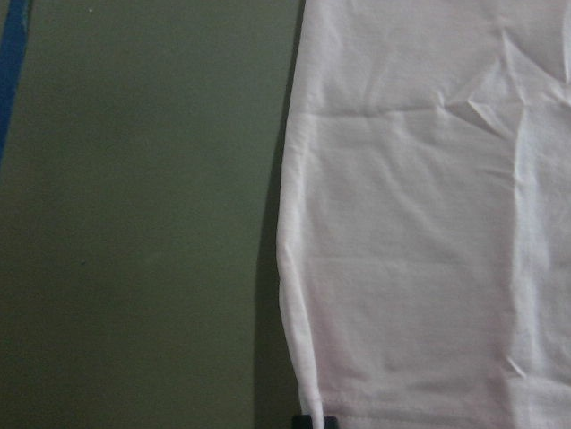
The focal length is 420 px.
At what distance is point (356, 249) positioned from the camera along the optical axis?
0.590 feet

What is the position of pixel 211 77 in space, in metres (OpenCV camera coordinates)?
(-0.033, -0.060, 0.184)

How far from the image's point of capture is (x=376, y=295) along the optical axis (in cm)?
17.8

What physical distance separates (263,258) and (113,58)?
0.11 metres

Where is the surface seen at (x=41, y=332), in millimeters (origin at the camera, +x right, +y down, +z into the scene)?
(-95, 46, 163)

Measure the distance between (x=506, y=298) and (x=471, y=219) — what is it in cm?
3.7

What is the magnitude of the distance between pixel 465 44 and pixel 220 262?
0.501ft

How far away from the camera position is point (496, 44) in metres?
0.20

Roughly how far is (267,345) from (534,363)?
0.12 meters

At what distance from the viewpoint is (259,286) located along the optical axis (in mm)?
173

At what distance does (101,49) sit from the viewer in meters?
0.18

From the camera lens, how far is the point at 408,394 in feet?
0.57

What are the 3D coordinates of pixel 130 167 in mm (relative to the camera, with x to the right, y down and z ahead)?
(-65, -20, 175)

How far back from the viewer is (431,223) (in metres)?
0.18

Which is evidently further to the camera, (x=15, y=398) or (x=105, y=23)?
(x=105, y=23)

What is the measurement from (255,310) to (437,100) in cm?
12.5

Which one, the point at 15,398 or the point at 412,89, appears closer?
the point at 15,398

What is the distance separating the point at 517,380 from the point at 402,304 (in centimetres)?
5.9

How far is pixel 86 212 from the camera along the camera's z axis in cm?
17.1

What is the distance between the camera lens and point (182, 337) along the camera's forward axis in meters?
0.17

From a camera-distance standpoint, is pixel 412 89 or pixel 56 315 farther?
pixel 412 89
